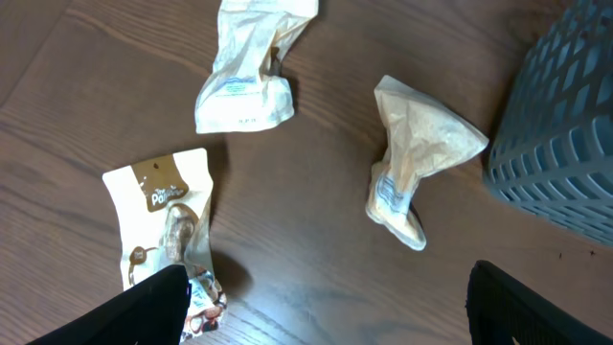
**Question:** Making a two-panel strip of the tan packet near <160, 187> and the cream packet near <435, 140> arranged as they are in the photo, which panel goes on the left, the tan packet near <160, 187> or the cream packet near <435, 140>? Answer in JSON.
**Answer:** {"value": "the tan packet"}

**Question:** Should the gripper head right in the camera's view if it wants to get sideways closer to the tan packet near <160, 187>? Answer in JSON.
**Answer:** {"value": "no"}

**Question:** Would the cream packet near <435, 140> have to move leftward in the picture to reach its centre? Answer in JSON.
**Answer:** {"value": "yes"}

